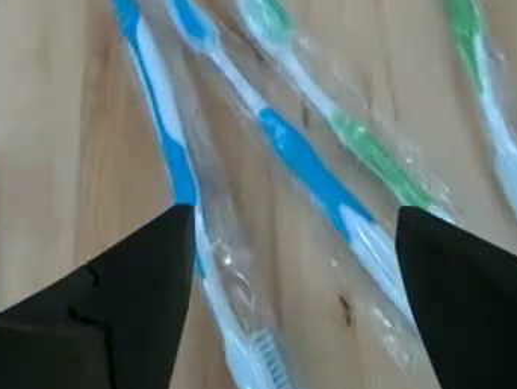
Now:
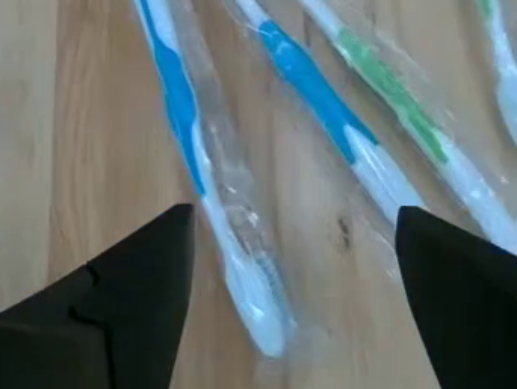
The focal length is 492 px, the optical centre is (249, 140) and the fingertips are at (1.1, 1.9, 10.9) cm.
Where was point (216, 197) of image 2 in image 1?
[216, 279]
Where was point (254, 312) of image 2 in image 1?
out of view
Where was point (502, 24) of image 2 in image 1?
[494, 97]
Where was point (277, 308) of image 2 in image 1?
[274, 388]
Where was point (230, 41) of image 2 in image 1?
[232, 130]
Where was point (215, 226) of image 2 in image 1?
[215, 306]
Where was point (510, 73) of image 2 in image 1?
[505, 144]
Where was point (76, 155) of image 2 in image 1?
[94, 241]
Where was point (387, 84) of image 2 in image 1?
[381, 162]
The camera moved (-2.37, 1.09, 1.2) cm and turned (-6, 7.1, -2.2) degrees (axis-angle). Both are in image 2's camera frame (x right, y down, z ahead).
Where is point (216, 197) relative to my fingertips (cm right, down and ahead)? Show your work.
Match in image 1: (216, 279)
Lens distortion: small
Corrected for the turn = (216, 279) rotated by (6, -7.1, 2.2) degrees = (151, 224)
Parallax in x = 151 − 216 = -65 px
Pixels from centre = 151 − 249 = -98 px
Depth = (focal length × move right − pixels from centre × move ahead) ÷ parallax = (492 × (-2.37) − (-98) × 1.2) ÷ (-65) = (-1166.04 − (-117.6)) ÷ (-65) = -1048.44 ÷ (-65) = 16.1 cm
Right of the camera = (x − centre x) × depth ÷ focal length = (216 − 249) × 16.1 ÷ 492 = -1.1 cm
Down from the camera = (y − centre y) × depth ÷ focal length = (197 − 140) × 16.1 ÷ 492 = 1.9 cm
From the fingertips = (right, down, depth) − fingertips = (-1.1, 1.9, 16.1) − (1.1, 1.9, 10.9) = (-2.2, 0.0, 5.2) cm
Is that point where the fingertips would close? no
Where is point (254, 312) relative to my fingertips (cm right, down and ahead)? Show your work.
Match in image 1: out of view, so can't triangulate
Estimated depth ≈ 15.9 cm
Right of the camera = (x − centre x) × depth ÷ focal length = (254 − 249) × 15.9 ÷ 492 = 0.2 cm
Down from the camera = (y − centre y) × depth ÷ focal length = (312 − 140) × 15.9 ÷ 492 = 5.6 cm
From the fingertips = (right, down, depth) − fingertips = (0.2, 5.6, 15.9) − (1.1, 1.9, 10.9) = (-0.9, 3.7, 5.0) cm
Is that point where the fingertips would close? no
